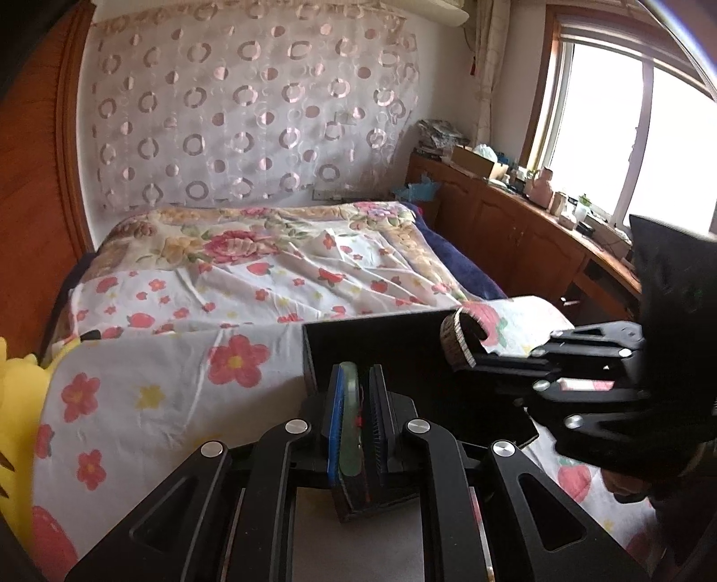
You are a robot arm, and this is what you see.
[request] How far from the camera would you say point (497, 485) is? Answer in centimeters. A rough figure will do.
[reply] 5 centimeters
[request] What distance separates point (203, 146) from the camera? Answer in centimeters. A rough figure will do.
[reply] 133 centimeters
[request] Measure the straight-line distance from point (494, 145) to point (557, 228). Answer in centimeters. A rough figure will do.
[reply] 102 centimeters
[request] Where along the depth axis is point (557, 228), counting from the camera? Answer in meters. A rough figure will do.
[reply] 1.04 meters
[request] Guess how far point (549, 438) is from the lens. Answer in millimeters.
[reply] 192 millimeters
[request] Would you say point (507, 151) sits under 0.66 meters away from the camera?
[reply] No
